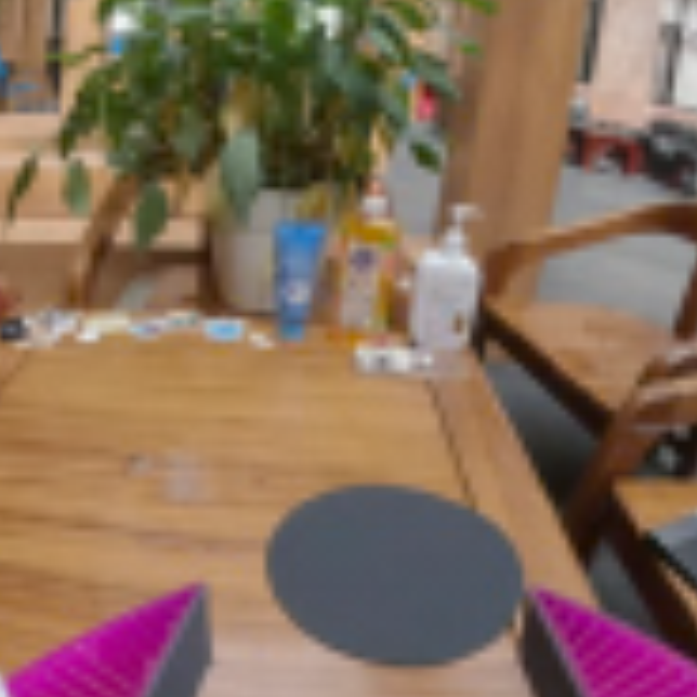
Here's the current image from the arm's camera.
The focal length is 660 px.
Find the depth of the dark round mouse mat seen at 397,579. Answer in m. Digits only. 0.513
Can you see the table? Yep.
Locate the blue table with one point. Not visible.
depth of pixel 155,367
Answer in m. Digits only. 0.796
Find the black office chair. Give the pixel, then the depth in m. No black office chair in this image.
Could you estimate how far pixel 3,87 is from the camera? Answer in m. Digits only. 5.982
